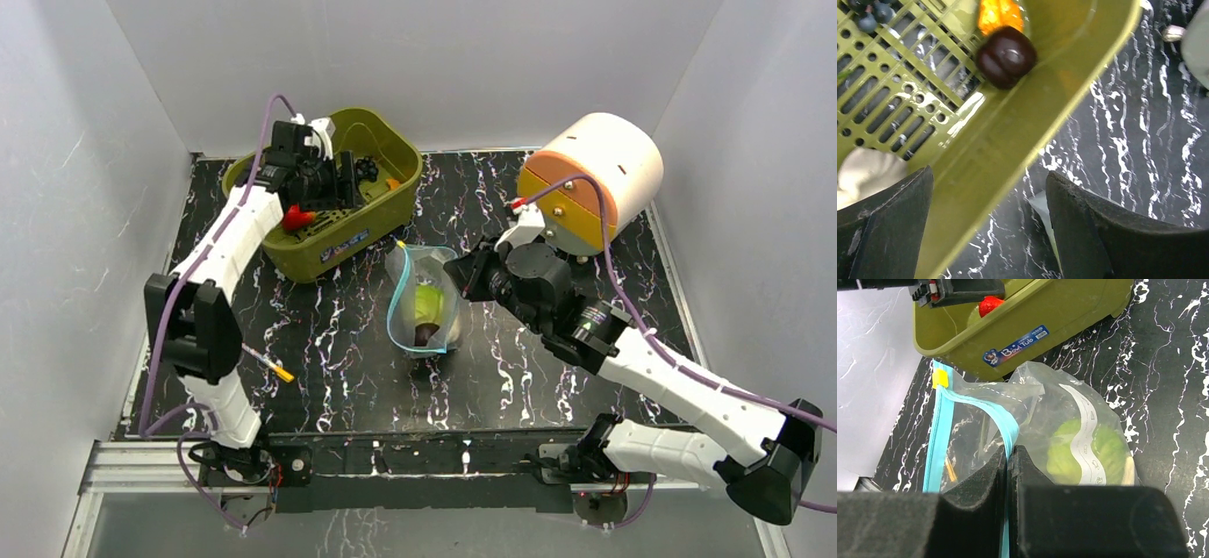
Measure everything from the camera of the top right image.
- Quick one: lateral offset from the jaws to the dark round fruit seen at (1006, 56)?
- 0.6 inches to the right
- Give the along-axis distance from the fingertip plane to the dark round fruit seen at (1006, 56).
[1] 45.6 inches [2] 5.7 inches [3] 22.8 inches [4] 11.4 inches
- [2]
